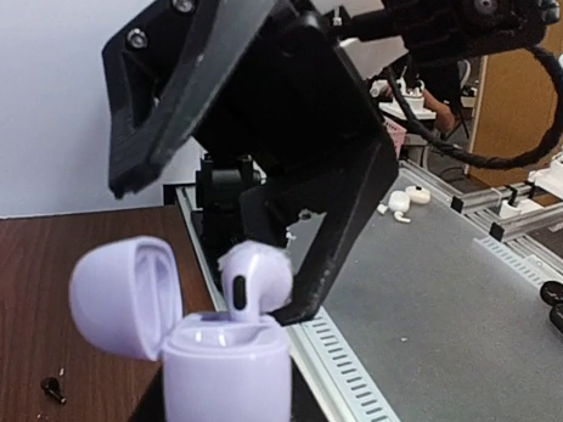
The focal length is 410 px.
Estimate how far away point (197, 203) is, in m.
0.571
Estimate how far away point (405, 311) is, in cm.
46.0
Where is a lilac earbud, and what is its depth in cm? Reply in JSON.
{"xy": [255, 269], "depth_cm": 8.7}
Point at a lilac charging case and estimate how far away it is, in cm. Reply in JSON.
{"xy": [226, 367], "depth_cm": 6.6}
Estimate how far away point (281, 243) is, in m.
0.161
